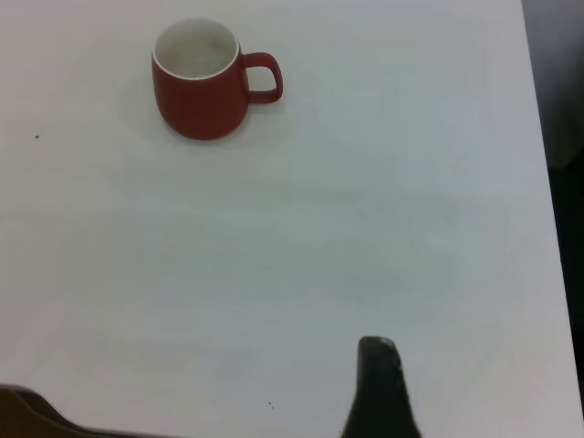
[INFO] lens-to-red cup at pixel x=202, y=82 distance: 0.497 m
[INFO] camera depth of the surface at x=487, y=156: 0.580 m
[INFO] camera distance the surface at x=78, y=61 minus the surface at x=365, y=240: 0.094 m
[INFO] farther object (the surface at x=528, y=370 | the surface at x=506, y=119): the surface at x=506, y=119
[INFO] the surface at x=484, y=30 → the surface at x=365, y=240 length: 0.325 m
[INFO] the surface at x=113, y=57 depth from viewpoint: 0.627 m
